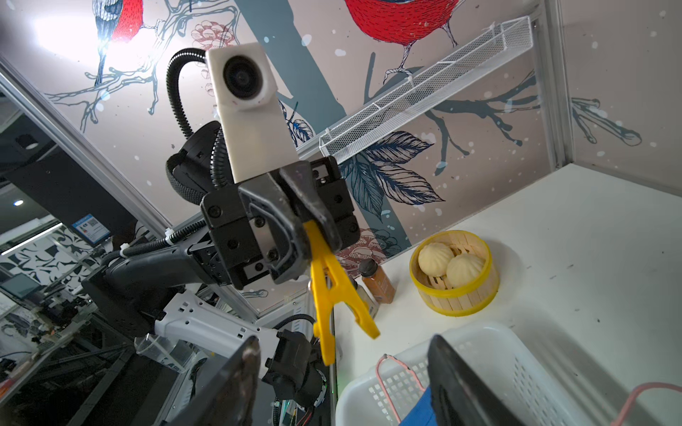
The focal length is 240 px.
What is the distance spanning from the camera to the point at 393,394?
0.358 meters

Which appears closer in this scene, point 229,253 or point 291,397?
point 229,253

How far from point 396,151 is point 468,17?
0.303m

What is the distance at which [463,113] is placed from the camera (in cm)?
60.6

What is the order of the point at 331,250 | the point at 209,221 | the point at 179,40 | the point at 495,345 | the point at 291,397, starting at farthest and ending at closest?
the point at 179,40, the point at 291,397, the point at 495,345, the point at 209,221, the point at 331,250

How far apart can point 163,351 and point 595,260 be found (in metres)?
1.135

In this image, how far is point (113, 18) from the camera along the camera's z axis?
1.577 feet

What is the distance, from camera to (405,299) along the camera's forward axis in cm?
55.9

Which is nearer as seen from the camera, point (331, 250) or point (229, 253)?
point (331, 250)

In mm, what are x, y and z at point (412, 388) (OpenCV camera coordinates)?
(104, 246, 355)

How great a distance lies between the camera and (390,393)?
35.7cm

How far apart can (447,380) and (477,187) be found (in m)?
0.721

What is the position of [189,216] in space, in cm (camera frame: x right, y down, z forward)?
(-42.8, 1.5, 66.8)

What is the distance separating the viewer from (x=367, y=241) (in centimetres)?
74.1

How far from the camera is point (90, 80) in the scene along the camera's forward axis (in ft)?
1.705

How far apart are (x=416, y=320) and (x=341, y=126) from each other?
43.7cm

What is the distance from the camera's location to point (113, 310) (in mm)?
347
